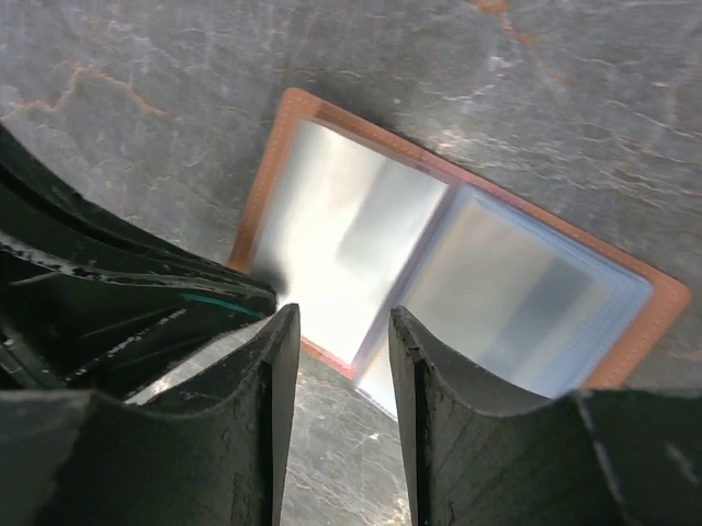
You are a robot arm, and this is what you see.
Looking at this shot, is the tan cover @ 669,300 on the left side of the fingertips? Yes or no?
no

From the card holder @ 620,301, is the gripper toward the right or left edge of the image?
left

